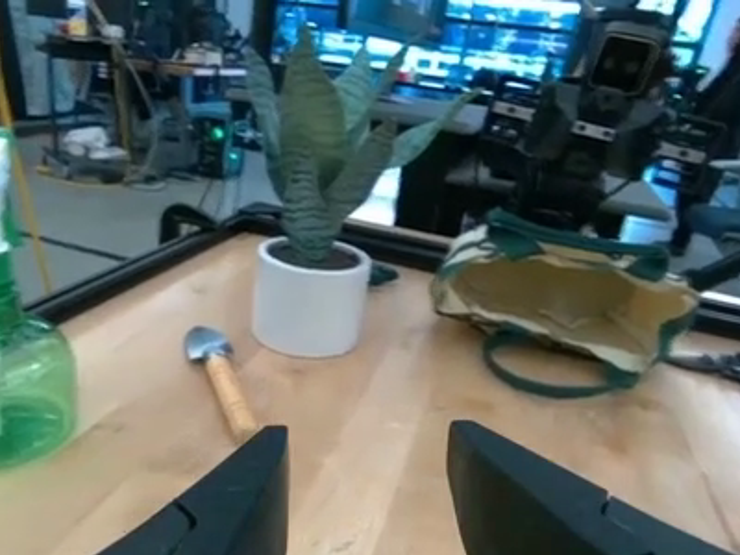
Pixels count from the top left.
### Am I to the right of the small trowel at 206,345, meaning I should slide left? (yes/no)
yes

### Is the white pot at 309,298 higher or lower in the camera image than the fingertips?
higher

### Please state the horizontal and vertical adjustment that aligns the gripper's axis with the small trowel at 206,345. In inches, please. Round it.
4 to the left, 4 down

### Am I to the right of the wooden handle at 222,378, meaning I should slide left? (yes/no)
yes

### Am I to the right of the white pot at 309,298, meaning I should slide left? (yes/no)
yes

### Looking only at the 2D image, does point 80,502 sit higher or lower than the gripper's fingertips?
lower

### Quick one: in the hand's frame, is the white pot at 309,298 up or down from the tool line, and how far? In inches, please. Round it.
3 down

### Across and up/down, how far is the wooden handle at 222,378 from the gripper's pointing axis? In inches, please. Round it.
3 to the left, 4 down

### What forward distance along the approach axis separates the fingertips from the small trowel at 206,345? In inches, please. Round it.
14

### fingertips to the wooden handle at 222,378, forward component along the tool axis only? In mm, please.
285

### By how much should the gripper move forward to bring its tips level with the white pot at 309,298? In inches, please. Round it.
14

